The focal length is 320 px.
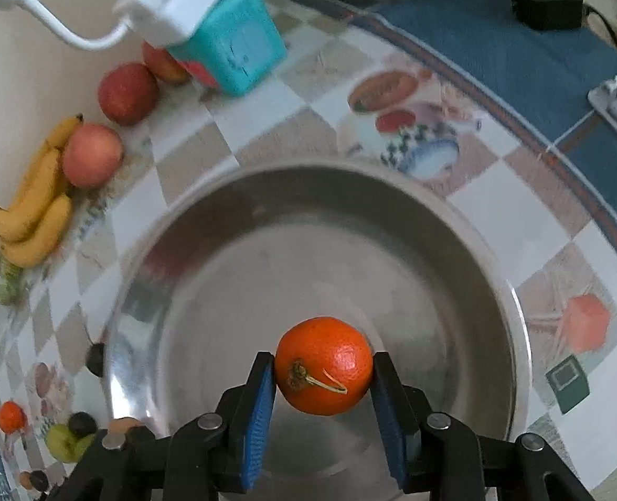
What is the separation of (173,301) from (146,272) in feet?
0.09

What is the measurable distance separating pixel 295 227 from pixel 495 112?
149 mm

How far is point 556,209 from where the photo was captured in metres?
0.14

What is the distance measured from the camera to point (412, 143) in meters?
0.18

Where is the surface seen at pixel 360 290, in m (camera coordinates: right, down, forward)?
(0.027, 0.020, 0.163)

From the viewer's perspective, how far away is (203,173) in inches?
9.19

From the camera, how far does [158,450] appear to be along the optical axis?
6.7 centimetres

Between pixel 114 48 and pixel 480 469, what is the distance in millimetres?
484

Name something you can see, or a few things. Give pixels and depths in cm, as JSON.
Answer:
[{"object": "tangerine", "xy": [324, 366], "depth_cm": 10.0}]

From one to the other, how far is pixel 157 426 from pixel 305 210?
0.547ft

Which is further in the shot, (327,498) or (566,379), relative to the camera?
(327,498)

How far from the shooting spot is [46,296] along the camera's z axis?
0.28 meters

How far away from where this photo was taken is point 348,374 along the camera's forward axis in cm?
10.0

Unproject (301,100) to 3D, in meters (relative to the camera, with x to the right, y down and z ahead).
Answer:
(-0.006, -0.114, 0.226)

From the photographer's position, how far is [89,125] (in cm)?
25.9

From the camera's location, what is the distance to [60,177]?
11.14 inches

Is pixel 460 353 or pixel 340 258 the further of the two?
pixel 340 258

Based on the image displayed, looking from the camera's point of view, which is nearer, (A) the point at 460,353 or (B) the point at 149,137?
(A) the point at 460,353
